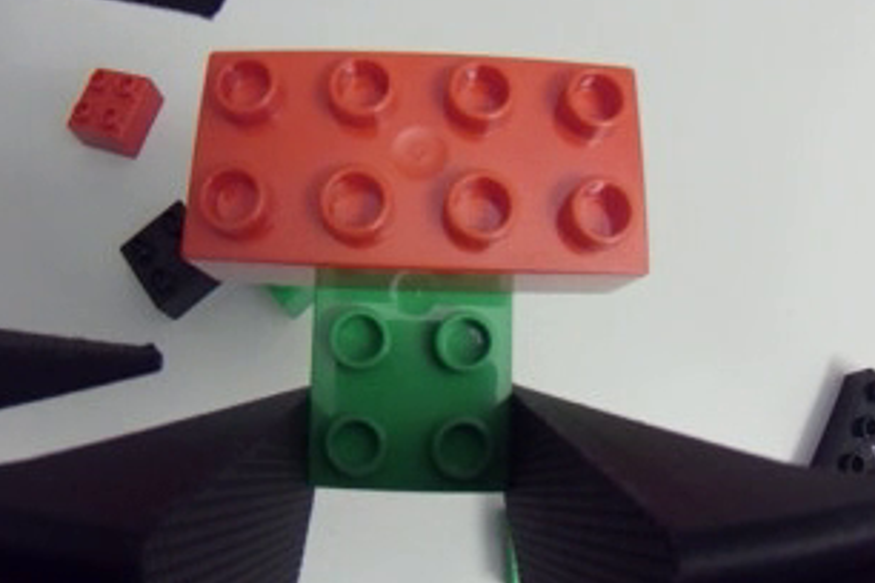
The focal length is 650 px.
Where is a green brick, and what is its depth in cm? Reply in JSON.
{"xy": [416, 330], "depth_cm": 9.8}
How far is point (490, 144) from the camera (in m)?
0.09
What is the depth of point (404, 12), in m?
0.29
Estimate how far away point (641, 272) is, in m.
0.08
